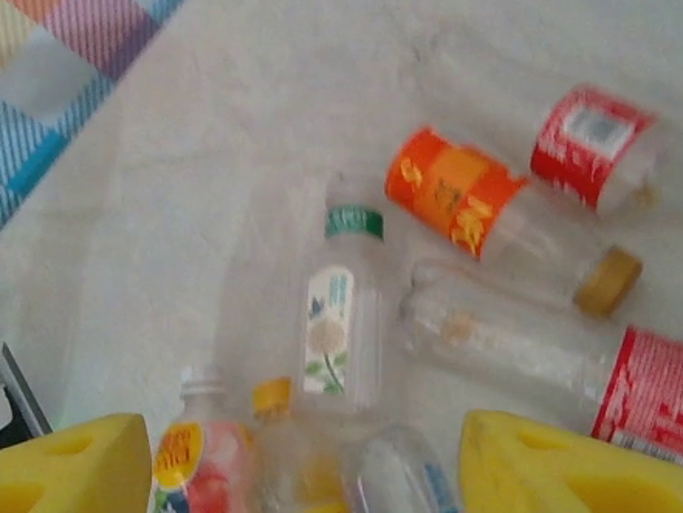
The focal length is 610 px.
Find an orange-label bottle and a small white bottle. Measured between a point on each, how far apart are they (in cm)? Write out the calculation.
Orange-label bottle: pixel (457, 189), depth ≈ 35.8 cm
Small white bottle: pixel (339, 374), depth ≈ 35.3 cm
Gap in the image plane ≈ 12.8 cm
Depth gap = 35.8 - 35.3 = 0.5 cm
Distance = sqrt(gap in the image plane^2 + depth gap^2) = sqrt(12.8^2 + 0.5^2) = 12.8 cm
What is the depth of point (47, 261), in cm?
60.2
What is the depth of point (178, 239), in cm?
52.8
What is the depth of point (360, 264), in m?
0.378
